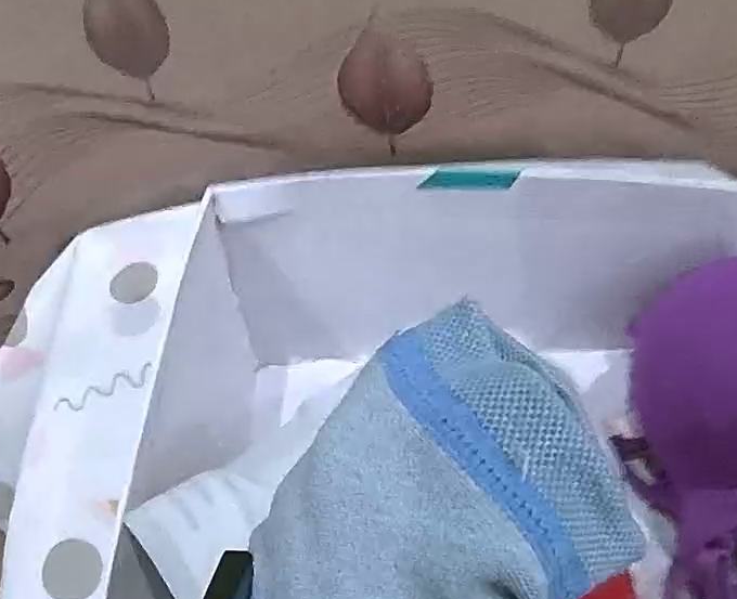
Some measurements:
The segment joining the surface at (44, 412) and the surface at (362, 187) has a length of 21 cm.
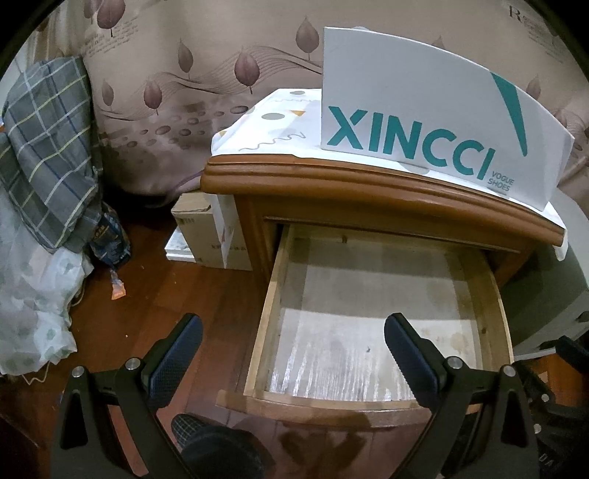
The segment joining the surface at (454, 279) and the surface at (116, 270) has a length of 107 cm.
